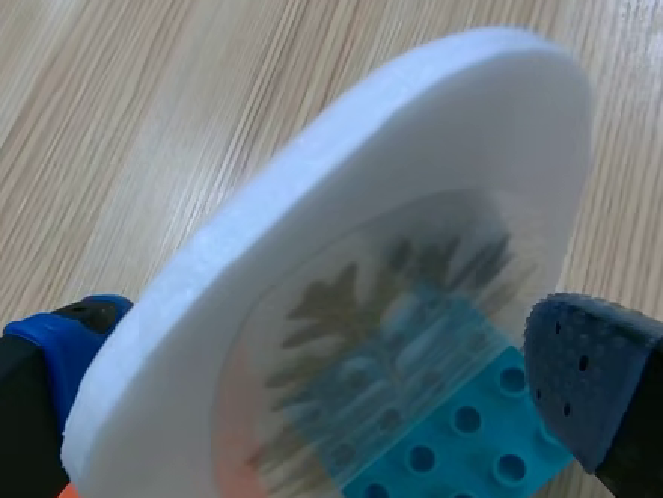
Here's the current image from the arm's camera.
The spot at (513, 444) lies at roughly 14.6 centimetres from the camera.
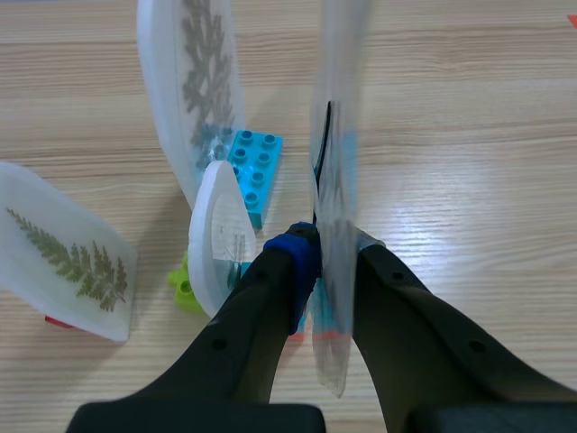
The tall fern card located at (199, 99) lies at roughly 16.5 centimetres from the camera.
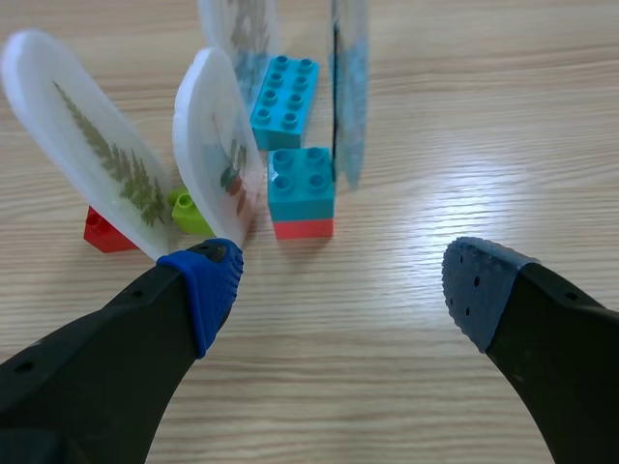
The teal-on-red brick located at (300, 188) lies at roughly 17.3 centimetres from the camera.
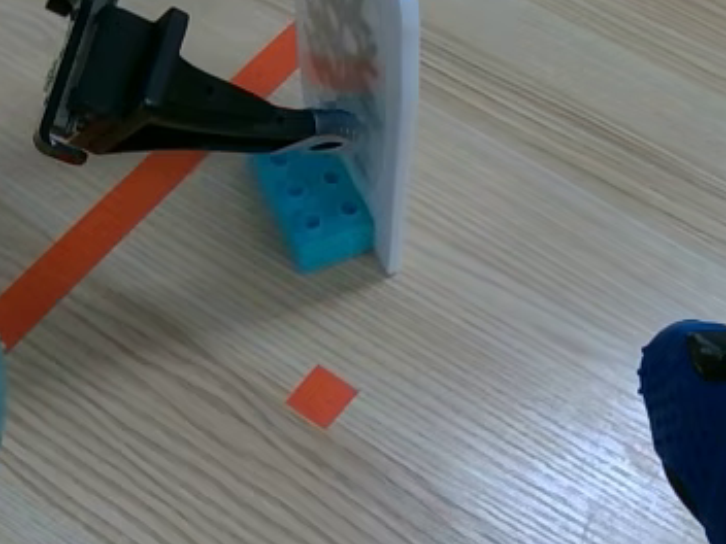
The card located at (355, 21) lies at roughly 26.9 centimetres from the camera.
